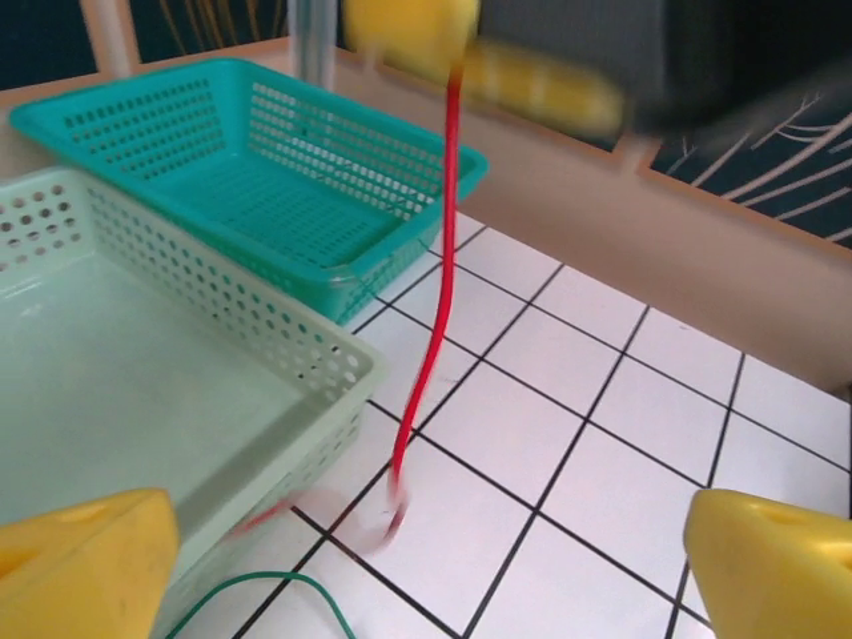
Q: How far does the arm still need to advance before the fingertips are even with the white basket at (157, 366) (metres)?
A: 0.268m
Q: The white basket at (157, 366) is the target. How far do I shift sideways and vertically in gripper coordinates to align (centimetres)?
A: 20.3cm to the left, then 13.3cm down
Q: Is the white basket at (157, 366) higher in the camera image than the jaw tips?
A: yes
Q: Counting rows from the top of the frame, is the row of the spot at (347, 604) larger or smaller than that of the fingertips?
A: larger
